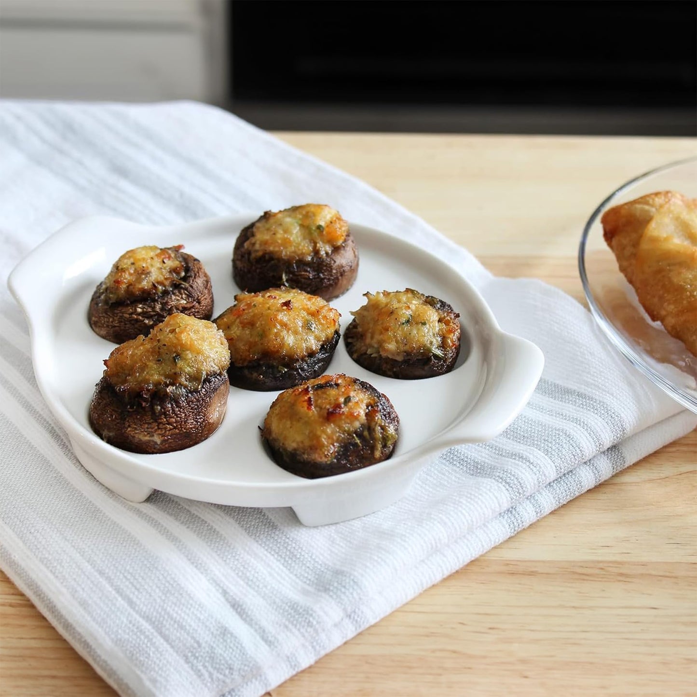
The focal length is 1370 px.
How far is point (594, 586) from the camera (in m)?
0.467
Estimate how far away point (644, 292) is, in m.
0.570
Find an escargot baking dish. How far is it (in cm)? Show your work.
Pixel: (247, 409)
Edges: (34, 355), (519, 409)
Apparent size = sqrt((519 - 34)^2 + (409 - 355)^2) = 488 px
Actual size: about 17.0 cm
Distance = focal length * actual size / apparent size = 1370 * 17.0 / 488 = 47.7 cm
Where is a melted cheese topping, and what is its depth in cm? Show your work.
Pixel: (325, 417)
Edges: (264, 421), (378, 415)
Apparent size = sqrt((378 - 264)^2 + (421 - 415)^2) = 114 px
Actual size: about 3.8 cm
Distance = focal length * actual size / apparent size = 1370 * 3.8 / 114 = 45.7 cm
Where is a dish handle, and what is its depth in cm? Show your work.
Pixel: (500, 392)
Edges: (449, 446), (534, 345)
Apparent size = sqrt((534 - 449)^2 + (446 - 345)^2) = 132 px
Actual size: about 4.6 cm
Distance = focal length * actual size / apparent size = 1370 * 4.6 / 132 = 47.7 cm
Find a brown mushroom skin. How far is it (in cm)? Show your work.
Pixel: (159, 416)
Edges: (90, 423), (225, 409)
Apparent size = sqrt((225 - 90)^2 + (423 - 409)^2) = 136 px
Actual size: about 4.5 cm
Distance = focal length * actual size / apparent size = 1370 * 4.5 / 136 = 45.3 cm
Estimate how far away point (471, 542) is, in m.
0.474
